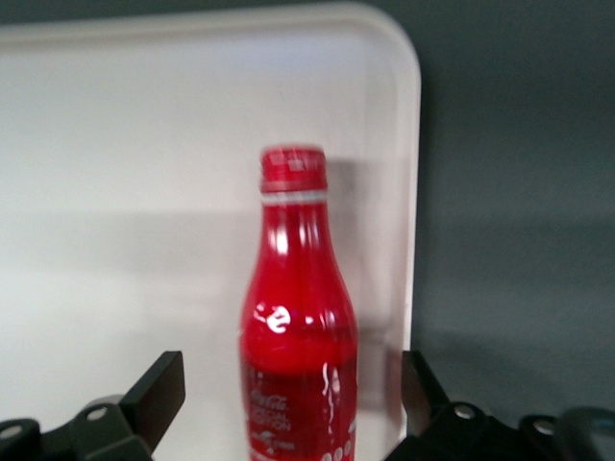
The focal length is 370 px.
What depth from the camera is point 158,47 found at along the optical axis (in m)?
0.205

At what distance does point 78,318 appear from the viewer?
23.1 cm

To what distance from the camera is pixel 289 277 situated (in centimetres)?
16.1

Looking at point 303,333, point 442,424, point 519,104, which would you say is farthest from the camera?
point 519,104

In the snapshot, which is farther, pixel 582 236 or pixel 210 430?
pixel 210 430

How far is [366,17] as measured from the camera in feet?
0.604

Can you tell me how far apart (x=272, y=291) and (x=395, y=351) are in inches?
3.21

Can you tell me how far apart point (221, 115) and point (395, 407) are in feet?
0.610

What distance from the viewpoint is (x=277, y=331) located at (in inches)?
6.20

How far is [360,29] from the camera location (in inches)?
7.33

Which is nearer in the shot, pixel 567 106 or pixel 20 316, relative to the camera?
pixel 567 106

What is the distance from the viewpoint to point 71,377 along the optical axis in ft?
0.773

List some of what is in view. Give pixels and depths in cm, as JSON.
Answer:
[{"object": "bottle", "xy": [299, 318], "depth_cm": 15.7}, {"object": "tray", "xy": [145, 144], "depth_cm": 21.2}]

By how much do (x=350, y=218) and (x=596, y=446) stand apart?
0.139 metres

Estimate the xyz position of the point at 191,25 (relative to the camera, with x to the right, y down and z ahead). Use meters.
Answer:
(-0.066, -0.113, 0.201)

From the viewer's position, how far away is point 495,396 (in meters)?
0.192

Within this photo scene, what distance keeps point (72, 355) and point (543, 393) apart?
0.275 m

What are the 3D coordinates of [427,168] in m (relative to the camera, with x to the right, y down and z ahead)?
(0.059, -0.032, 0.188)
